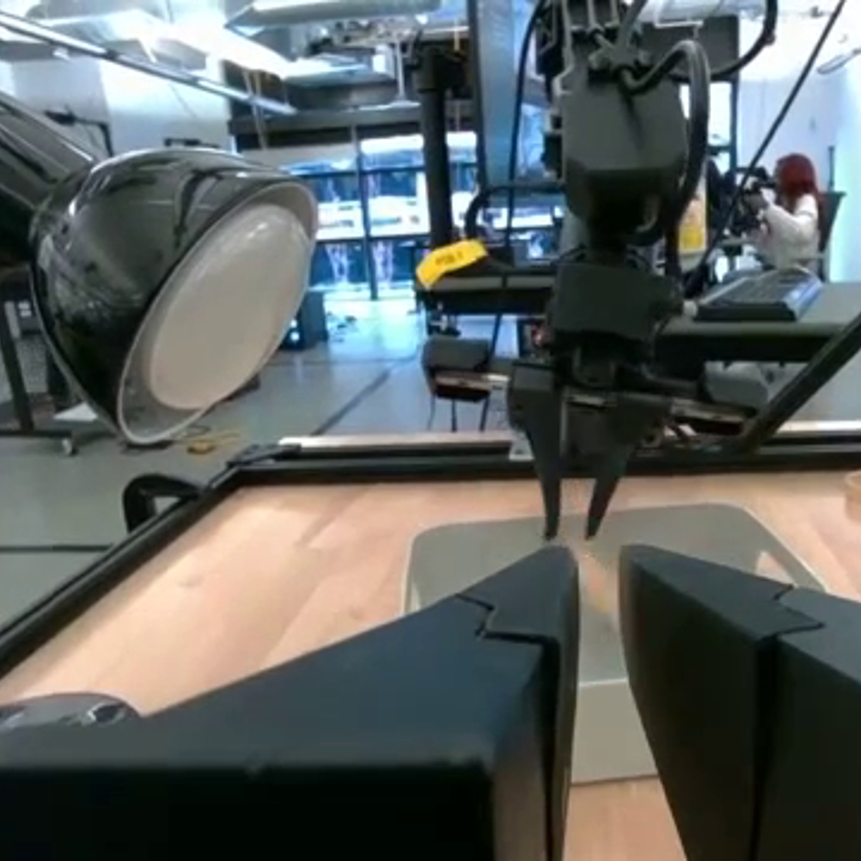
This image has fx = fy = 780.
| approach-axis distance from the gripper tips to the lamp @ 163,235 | 20 cm |
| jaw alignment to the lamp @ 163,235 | 14 cm left, 3 cm up |
